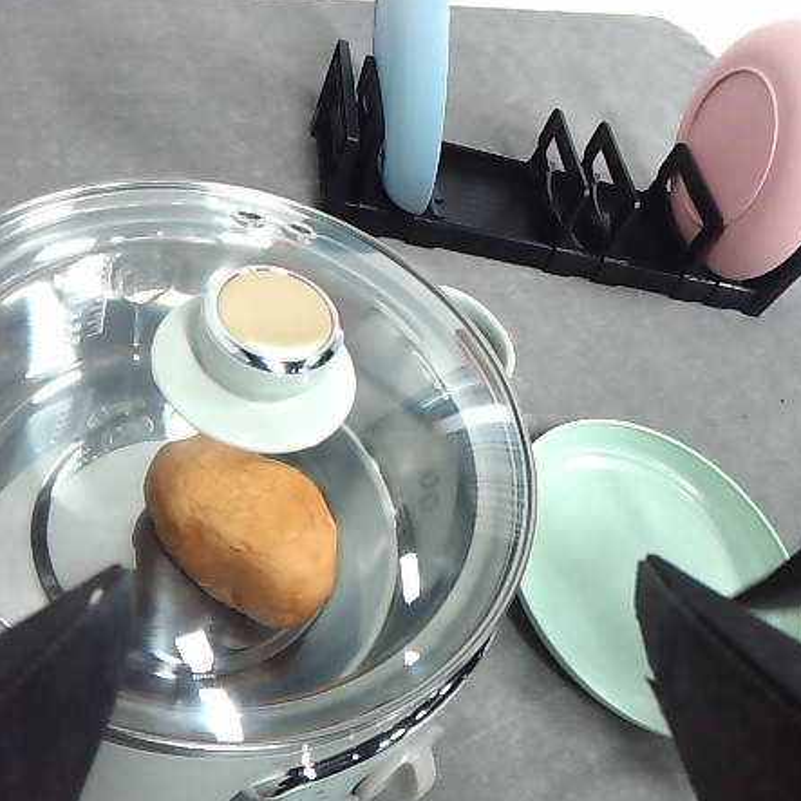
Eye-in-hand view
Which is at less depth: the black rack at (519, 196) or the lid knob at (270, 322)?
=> The lid knob.
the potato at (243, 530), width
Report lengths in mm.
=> 61 millimeters.
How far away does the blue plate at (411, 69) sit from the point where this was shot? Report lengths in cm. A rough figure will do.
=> 51 centimeters.
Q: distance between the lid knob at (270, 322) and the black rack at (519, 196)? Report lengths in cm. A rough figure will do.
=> 49 centimeters.
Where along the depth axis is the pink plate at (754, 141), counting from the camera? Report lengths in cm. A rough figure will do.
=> 63 centimeters.
